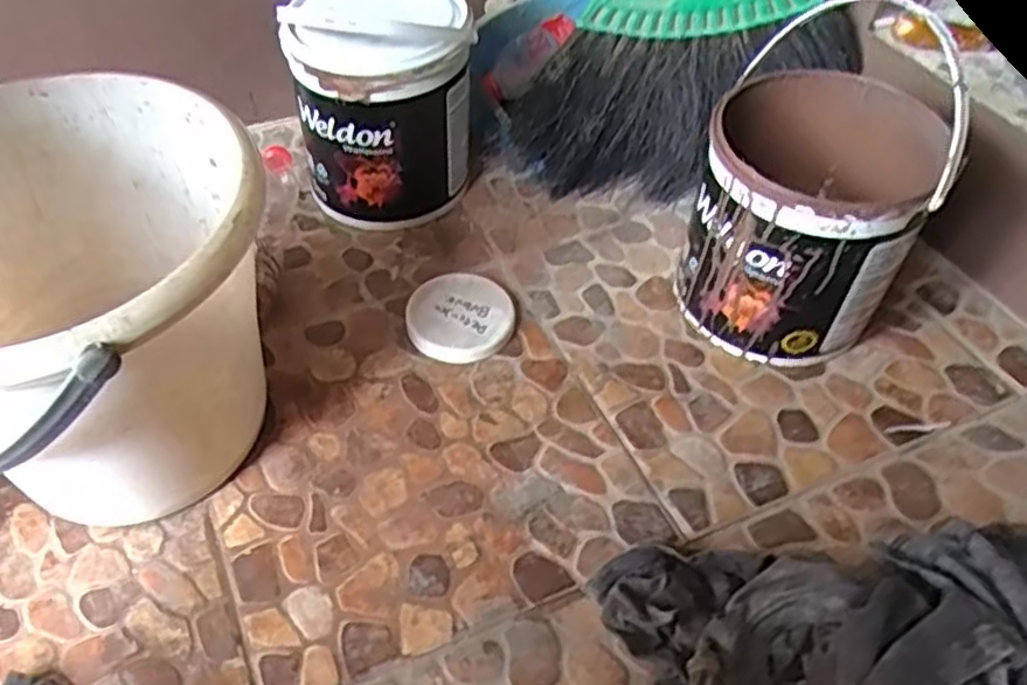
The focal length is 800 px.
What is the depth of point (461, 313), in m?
0.746
